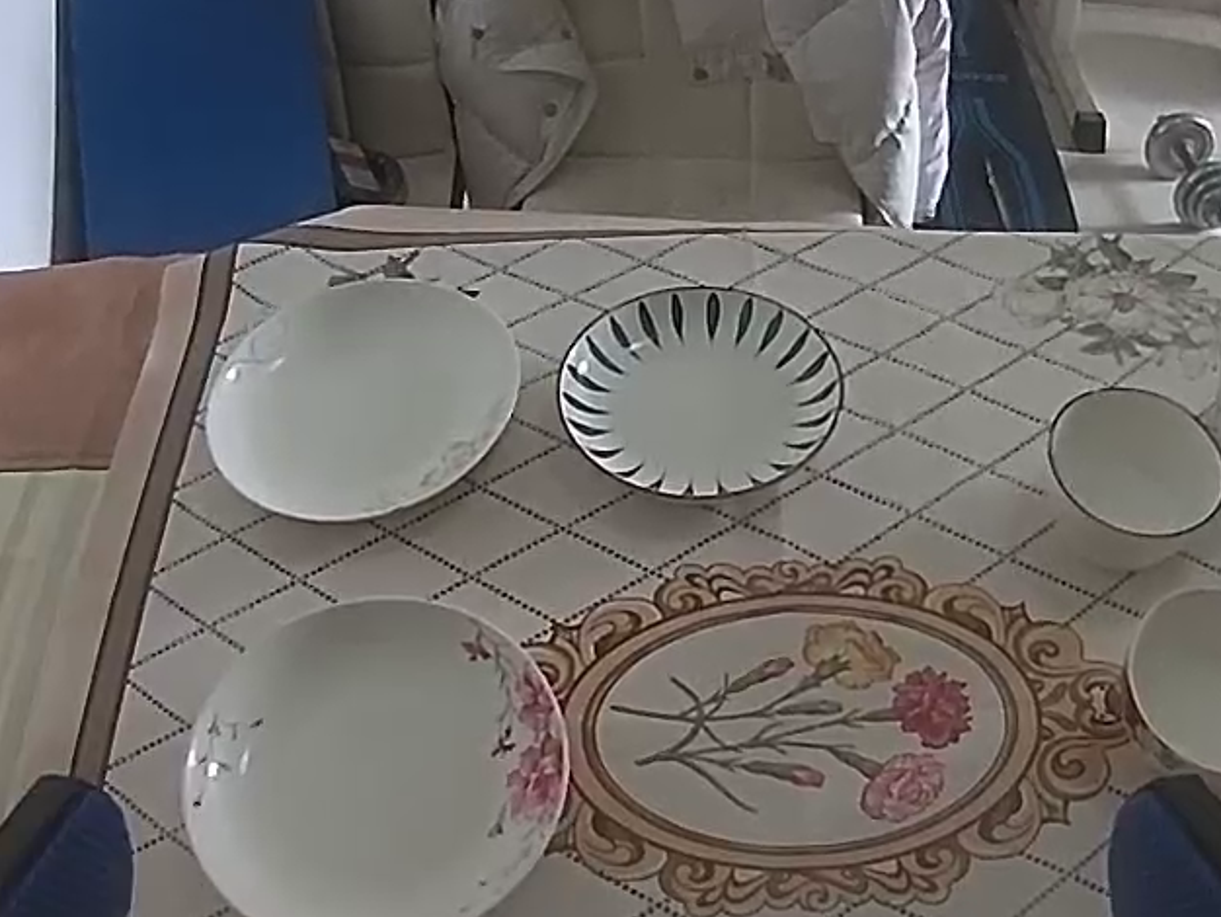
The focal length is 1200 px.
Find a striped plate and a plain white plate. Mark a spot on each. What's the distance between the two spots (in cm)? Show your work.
Striped plate: at (687, 387), depth ≈ 78.6 cm
Plain white plate: at (373, 387), depth ≈ 80.1 cm
Offset across the image ≈ 21.2 cm
Depth offset = 80.1 - 78.6 = 1.5 cm
Straight-line distance = sqrt(offset across the image^2 + depth offset^2) = sqrt(21.2^2 + 1.5^2) = 21.3 cm
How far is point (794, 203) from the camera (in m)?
1.374
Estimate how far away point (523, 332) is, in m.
0.826
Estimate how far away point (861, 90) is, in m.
1.281
